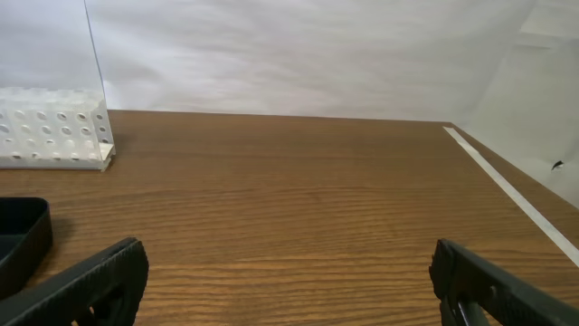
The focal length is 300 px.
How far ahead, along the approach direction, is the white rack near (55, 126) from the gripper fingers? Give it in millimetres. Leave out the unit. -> 270
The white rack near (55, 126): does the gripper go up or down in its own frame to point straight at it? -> down
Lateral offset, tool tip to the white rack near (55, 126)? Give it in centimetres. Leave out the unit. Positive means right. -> -29.8
